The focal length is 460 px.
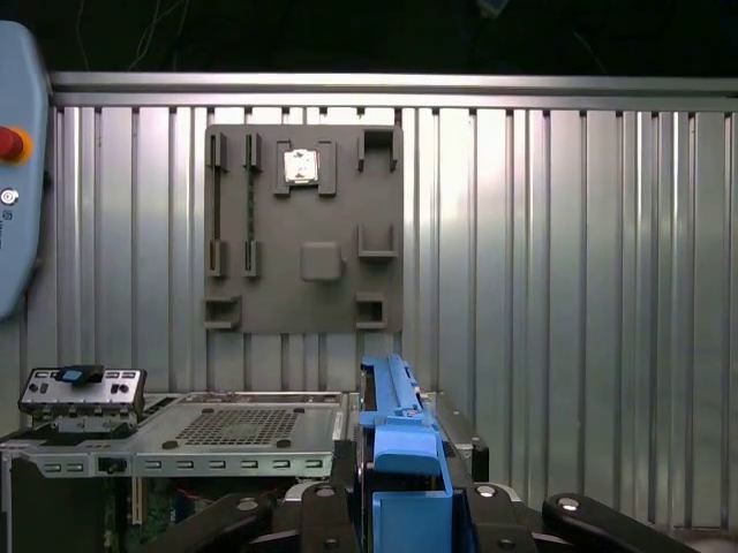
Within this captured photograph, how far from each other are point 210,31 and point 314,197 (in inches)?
43.71

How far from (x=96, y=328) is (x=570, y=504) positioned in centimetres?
50.4

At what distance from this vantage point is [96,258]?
48.1 centimetres

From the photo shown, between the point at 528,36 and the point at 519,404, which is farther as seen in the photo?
the point at 528,36

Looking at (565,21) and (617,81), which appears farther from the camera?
(565,21)

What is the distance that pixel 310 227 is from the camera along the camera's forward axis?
0.47 meters

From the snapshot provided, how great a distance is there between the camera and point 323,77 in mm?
481

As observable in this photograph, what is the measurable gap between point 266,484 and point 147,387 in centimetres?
23.1

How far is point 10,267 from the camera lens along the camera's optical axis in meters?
0.44

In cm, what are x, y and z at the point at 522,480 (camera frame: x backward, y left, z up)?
(-48.8, -16.6, -21.4)

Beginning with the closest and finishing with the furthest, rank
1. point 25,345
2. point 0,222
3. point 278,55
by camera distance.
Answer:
point 0,222 → point 25,345 → point 278,55

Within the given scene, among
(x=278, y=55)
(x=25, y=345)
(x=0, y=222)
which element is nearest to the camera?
(x=0, y=222)

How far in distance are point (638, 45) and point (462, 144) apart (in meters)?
1.20

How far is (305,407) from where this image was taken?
420 millimetres

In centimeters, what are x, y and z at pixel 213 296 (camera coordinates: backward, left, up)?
(-43.8, 14.9, -1.4)

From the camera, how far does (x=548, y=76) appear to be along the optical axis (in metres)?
0.48

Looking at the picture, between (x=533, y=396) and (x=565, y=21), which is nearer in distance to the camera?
(x=533, y=396)

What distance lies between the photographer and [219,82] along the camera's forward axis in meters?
0.48

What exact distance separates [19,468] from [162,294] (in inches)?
7.96

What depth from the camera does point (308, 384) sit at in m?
0.48

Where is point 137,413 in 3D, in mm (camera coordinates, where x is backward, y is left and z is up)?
(-353, 180, -102)

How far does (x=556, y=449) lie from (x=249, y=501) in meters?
0.47

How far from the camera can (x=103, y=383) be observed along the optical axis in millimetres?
352
